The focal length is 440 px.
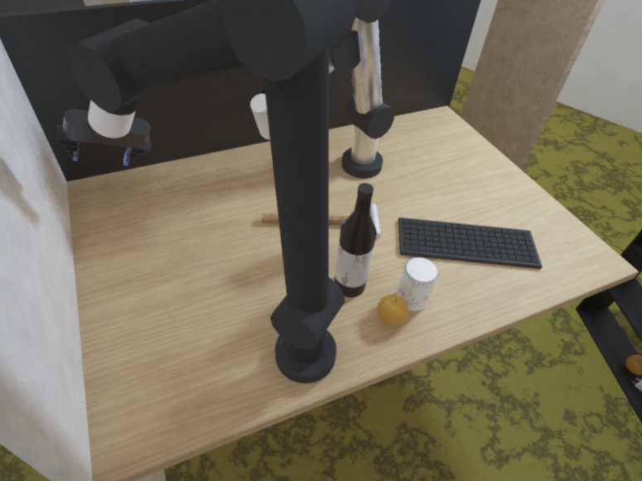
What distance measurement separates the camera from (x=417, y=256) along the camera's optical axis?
3.712 feet

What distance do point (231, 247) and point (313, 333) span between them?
17.98 inches

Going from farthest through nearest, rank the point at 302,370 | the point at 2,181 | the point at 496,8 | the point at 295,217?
1. the point at 496,8
2. the point at 302,370
3. the point at 2,181
4. the point at 295,217

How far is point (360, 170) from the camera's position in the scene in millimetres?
1315

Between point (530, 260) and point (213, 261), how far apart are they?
2.602 ft

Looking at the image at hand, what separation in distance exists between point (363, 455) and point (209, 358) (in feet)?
3.136

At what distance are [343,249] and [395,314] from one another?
17.7cm

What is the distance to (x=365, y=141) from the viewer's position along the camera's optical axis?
4.166 ft

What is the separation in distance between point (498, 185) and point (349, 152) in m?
0.465

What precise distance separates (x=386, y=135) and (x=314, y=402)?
3.151 ft

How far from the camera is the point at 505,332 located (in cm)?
199.8

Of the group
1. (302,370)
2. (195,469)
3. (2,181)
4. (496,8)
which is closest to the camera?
(2,181)

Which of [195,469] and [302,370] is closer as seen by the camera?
[302,370]

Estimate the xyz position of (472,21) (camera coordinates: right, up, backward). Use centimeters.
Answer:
(49.1, 71.2, -144.3)

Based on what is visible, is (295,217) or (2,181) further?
(2,181)

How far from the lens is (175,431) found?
807 millimetres

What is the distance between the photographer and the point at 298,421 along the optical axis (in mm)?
1673

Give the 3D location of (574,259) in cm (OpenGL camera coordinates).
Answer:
(66.0, -4.8, -116.1)

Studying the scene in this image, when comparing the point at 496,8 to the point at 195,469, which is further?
the point at 496,8

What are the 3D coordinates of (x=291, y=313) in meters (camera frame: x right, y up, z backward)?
(-0.050, -0.122, -0.740)

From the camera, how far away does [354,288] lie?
1011 millimetres

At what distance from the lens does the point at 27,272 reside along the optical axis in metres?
0.716

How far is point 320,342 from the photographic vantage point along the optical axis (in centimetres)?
83.5
